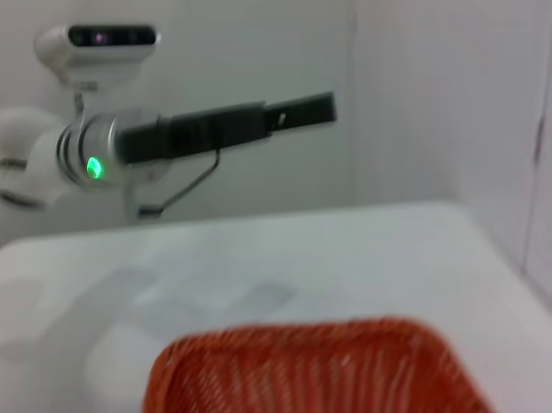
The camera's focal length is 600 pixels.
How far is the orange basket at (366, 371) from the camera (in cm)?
39.0
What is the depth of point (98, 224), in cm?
102.2
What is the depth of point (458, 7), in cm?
71.1
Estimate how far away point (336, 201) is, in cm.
108.9
